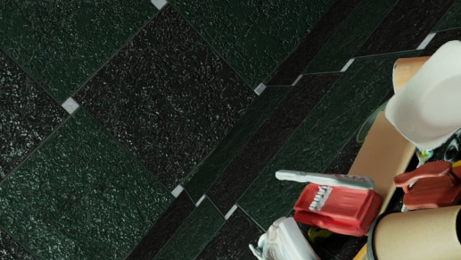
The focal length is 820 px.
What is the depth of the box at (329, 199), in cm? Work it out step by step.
Edges: (276, 178), (374, 185)
Actual span ≈ 15.3 cm
Span in the image = sqrt((374 - 276)^2 + (185 - 178)^2) = 98 px
Distance from the camera = focal length * actual span / span in the image = 820 * 15.3 / 98 = 128.0 cm
